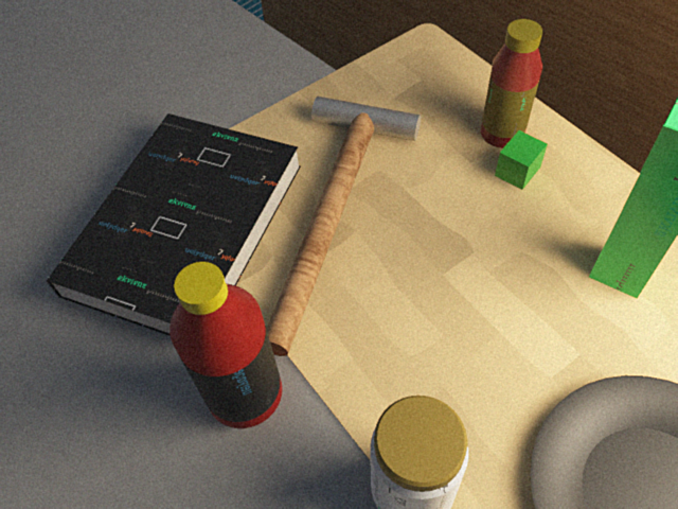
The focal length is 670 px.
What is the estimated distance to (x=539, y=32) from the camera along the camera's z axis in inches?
23.04

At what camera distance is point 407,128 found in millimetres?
673

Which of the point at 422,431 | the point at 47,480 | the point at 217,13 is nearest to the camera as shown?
the point at 422,431

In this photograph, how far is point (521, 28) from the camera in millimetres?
590

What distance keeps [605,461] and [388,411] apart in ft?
0.635

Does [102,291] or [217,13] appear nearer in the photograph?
[102,291]

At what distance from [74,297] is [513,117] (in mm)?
440

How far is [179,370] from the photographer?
1.838ft

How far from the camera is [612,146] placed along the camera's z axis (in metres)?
1.007

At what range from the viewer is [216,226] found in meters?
0.605

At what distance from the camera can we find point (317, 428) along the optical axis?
52.7cm

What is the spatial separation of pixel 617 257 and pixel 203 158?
1.268 feet

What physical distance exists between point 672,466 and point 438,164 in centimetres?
33.7

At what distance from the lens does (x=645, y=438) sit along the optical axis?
0.505 m

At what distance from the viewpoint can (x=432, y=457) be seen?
0.399 meters

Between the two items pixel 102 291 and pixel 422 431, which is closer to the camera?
pixel 422 431

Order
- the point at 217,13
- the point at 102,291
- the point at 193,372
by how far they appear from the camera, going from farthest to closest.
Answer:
the point at 217,13, the point at 102,291, the point at 193,372

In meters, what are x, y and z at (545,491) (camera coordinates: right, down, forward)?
(0.147, 0.169, 0.478)

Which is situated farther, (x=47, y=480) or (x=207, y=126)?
(x=207, y=126)

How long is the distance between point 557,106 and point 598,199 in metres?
0.449

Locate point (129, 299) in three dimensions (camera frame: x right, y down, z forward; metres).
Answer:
(-0.177, 0.038, 0.565)

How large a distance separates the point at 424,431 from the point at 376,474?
0.043 metres

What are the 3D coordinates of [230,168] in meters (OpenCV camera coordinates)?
(-0.104, -0.083, 0.643)
